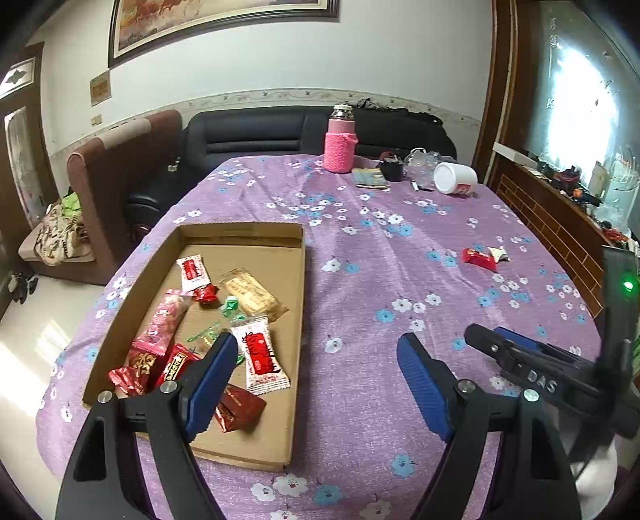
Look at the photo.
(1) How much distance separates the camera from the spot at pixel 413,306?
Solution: 29.6 cm
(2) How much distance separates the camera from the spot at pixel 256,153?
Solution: 137.0 cm
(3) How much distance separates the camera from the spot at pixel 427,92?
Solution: 131.4 cm
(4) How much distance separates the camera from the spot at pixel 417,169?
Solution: 60.9 cm
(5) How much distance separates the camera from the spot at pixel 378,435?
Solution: 17.7 cm
